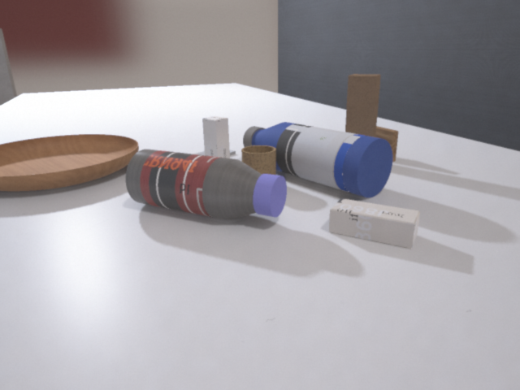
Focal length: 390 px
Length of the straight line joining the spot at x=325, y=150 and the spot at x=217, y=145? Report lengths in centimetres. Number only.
14
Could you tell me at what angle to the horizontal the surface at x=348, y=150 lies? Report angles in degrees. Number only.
49
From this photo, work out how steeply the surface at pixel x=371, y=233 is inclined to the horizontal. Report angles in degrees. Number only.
90
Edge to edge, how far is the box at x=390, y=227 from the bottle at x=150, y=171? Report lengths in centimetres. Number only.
4
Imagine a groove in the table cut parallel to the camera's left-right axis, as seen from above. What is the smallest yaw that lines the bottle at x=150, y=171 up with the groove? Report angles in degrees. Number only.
26
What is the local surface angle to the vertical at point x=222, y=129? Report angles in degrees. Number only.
0
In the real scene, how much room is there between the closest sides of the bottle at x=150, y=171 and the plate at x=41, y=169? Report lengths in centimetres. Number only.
7
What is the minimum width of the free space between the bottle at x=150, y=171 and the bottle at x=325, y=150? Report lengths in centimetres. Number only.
6
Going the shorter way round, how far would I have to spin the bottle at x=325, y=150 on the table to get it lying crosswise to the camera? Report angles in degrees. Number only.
49
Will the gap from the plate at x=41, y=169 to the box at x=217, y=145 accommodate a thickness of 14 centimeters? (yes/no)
No.
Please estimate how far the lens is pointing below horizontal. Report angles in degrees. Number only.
20
